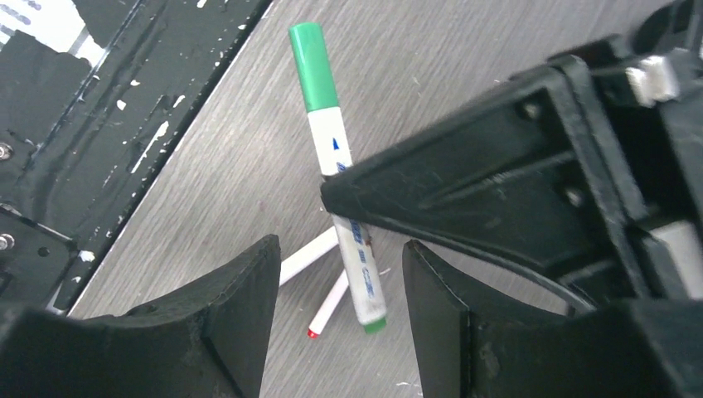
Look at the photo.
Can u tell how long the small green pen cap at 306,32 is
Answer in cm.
I'd guess 2.9 cm.
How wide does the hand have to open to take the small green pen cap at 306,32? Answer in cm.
It measures about 1.1 cm.
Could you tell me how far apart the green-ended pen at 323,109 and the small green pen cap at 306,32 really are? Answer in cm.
Around 2.6 cm, point to point.
